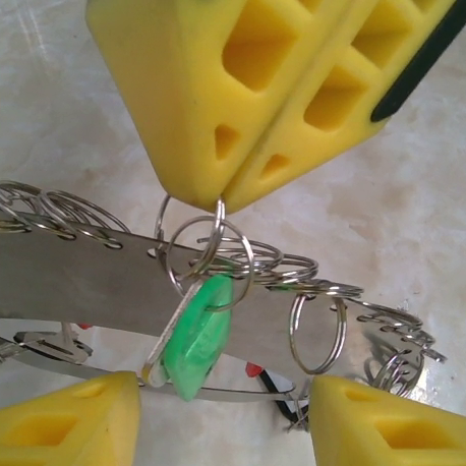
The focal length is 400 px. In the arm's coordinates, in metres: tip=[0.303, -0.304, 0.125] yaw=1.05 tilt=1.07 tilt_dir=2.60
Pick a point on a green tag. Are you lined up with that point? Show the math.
Green tag: at (198, 331)
Going straight down, the gripper lands at: (211, 459)
Error right in the picture ≈ -0.007 m
Error up in the picture ≈ 0.008 m
Picture right, in the arm's axes = (cos(yaw), sin(yaw)) = (cos(1.05), sin(1.05)) = (0.498, 0.867)
Picture up, in the arm's axes = (-sin(yaw), cos(yaw)) = (-0.867, 0.498)
Move = error right × picture right + error up × picture up = -0.007 × (0.498, 0.867) + 0.008 × (-0.867, 0.498) = (-0.010, -0.002) m
New position = tip + move = (0.303, -0.304) + (-0.010, -0.002) = (0.293, -0.306) m
Distance to move = √((-0.010)² + (-0.002)²) = 0.010 m
Lined up (within 0.02 m)? 0.010 < 0.02, so yes
